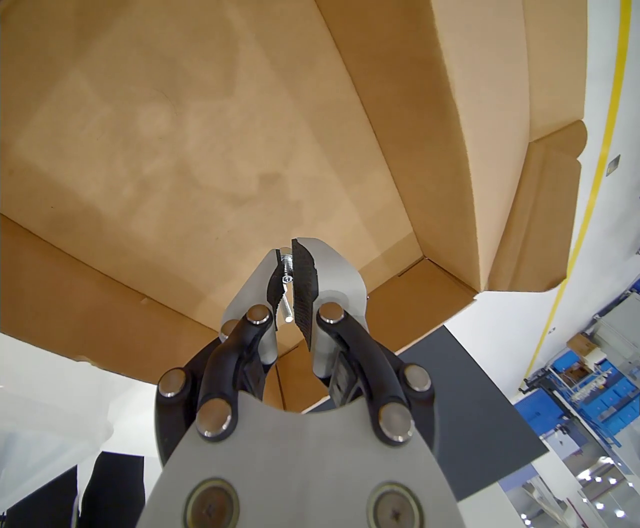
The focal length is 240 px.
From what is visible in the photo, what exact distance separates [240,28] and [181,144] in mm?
65

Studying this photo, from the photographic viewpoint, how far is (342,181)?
17.7cm

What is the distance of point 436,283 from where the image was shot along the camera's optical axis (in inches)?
8.88

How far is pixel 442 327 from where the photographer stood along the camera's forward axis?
0.81 m

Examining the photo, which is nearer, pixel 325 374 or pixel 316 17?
pixel 325 374

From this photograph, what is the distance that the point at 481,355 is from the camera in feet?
9.00

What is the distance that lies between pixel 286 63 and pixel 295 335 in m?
0.23

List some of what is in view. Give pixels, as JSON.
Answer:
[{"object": "silver bolt", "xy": [287, 306]}]

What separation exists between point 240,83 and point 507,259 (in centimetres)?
24.3

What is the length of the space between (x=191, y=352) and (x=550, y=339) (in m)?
4.94

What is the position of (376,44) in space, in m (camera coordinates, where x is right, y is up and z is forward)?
(0.033, 0.100, 0.110)

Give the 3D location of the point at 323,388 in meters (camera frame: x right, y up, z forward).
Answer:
(0.015, -0.129, 0.228)

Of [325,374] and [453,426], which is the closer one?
[325,374]

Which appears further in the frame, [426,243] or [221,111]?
[426,243]

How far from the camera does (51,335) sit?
11.4 cm

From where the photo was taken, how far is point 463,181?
13.0cm

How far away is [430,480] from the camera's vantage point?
0.155 feet

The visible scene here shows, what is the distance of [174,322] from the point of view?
7.39 inches
